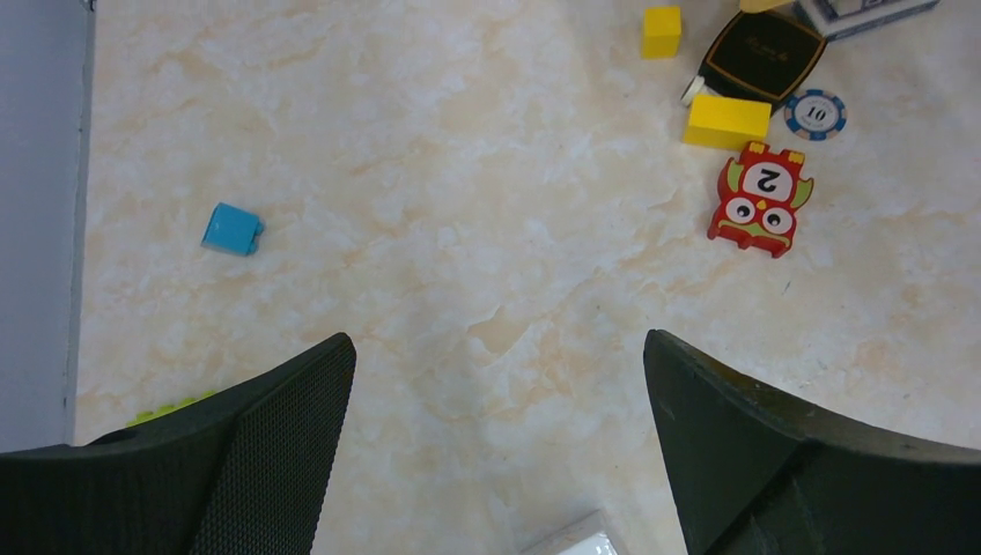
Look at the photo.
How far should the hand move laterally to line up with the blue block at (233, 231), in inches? left: 7.7
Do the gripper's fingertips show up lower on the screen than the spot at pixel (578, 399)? no
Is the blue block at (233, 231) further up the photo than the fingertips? yes
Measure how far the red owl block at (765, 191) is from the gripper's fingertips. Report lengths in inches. 10.0
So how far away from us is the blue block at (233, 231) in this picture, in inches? 14.5
